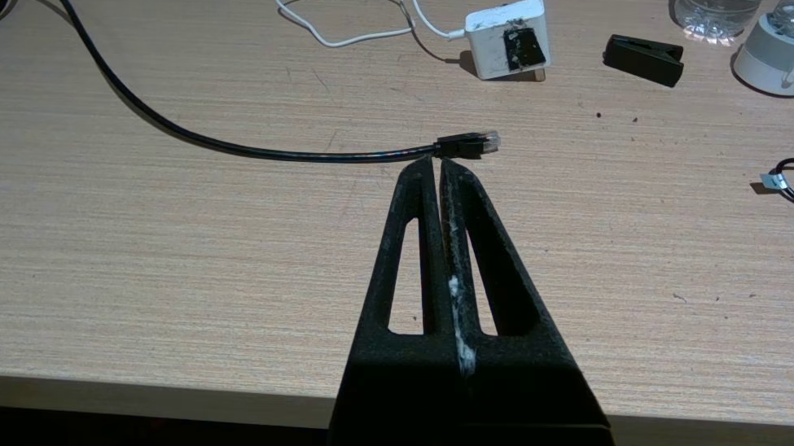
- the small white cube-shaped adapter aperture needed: 60 mm
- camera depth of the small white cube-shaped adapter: 422 mm
